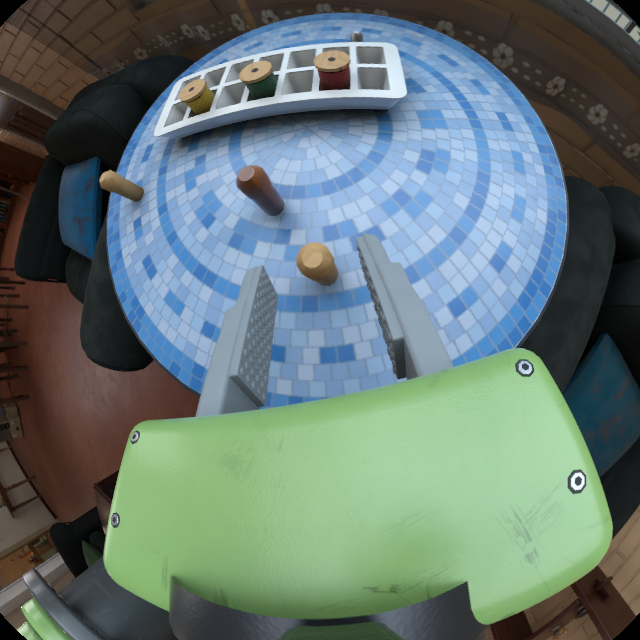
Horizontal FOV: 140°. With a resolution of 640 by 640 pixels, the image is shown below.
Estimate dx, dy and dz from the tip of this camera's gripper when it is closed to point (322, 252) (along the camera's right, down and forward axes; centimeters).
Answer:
(0.5, -0.4, 0.3)

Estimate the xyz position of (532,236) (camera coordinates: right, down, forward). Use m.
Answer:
(0.194, -0.076, 0.175)

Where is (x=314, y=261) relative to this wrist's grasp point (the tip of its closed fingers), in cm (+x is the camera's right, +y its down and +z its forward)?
(0.0, 0.1, 0.3)

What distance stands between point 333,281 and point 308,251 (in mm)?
54

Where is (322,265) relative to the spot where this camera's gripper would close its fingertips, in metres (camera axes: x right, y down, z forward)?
(0.005, 0.003, 0.004)

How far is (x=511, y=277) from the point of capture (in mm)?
181

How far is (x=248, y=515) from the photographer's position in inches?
1.39

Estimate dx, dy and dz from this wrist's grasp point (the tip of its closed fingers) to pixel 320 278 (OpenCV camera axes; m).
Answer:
(0.004, 0.009, 0.013)

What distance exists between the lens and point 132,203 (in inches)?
9.47

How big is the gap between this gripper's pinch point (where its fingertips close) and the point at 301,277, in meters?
0.07

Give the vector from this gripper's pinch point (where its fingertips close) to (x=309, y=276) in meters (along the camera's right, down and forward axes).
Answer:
(-0.003, 0.009, 0.009)

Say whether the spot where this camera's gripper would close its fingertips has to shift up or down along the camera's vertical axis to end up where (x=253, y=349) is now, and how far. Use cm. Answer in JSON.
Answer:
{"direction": "down", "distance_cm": 4.5}

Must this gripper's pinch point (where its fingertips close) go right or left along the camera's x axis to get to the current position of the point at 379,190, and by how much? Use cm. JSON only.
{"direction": "right", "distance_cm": 5.3}

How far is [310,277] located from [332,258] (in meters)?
0.02

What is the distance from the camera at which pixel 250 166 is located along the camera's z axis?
0.15m

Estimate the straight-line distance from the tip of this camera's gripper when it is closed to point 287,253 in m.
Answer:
0.07

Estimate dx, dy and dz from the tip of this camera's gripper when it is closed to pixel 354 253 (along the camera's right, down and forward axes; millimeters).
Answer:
(31, -19, 60)

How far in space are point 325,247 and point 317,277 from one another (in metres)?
0.02

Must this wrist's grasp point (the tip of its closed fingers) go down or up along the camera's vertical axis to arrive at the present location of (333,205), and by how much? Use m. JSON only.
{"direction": "up", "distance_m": 0.062}

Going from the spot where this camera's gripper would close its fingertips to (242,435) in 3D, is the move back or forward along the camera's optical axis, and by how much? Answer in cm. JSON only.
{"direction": "back", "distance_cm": 9.4}
